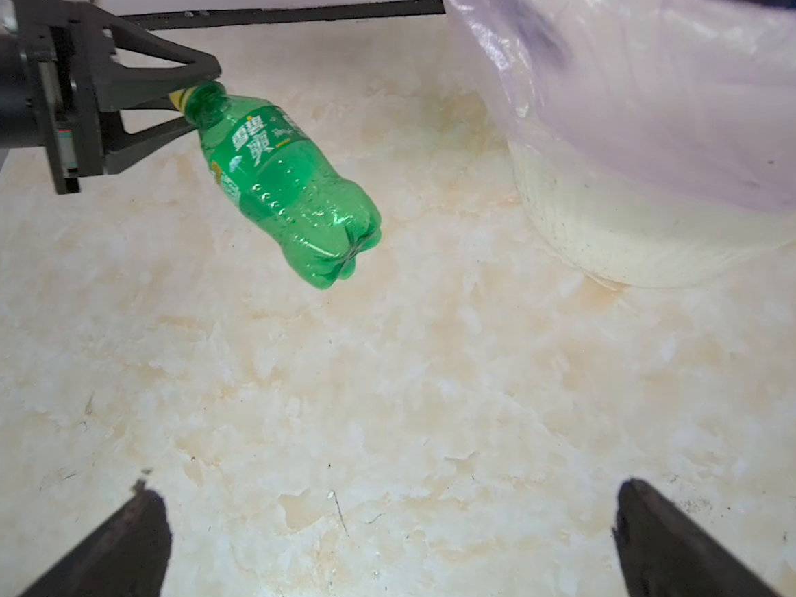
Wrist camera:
What about the green bottle, within 40 cm of the jaw tips? Answer: yes
